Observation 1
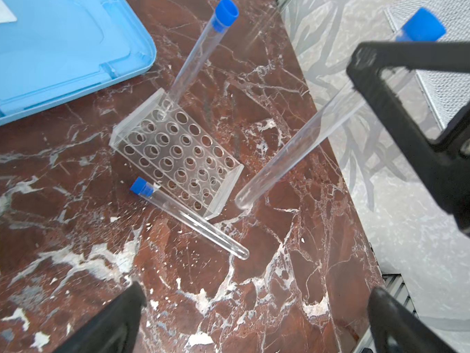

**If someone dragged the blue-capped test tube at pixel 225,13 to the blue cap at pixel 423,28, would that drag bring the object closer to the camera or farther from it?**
closer

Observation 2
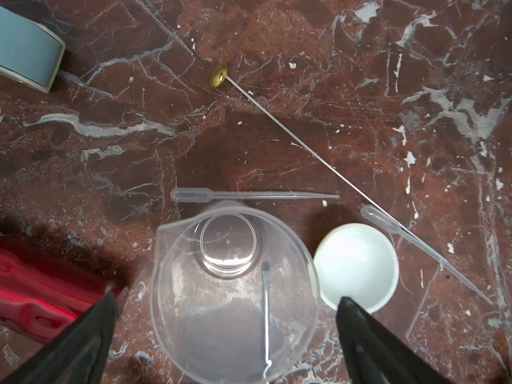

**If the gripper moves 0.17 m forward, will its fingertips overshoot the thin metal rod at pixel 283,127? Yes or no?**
yes

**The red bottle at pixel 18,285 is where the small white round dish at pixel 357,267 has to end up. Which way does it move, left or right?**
left

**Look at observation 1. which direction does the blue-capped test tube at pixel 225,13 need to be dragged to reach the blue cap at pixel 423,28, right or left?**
right

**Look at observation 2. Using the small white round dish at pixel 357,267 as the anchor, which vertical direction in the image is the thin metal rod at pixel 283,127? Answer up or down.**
up

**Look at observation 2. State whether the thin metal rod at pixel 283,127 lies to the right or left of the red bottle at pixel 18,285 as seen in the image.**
right

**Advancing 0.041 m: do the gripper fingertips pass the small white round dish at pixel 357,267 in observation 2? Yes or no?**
no

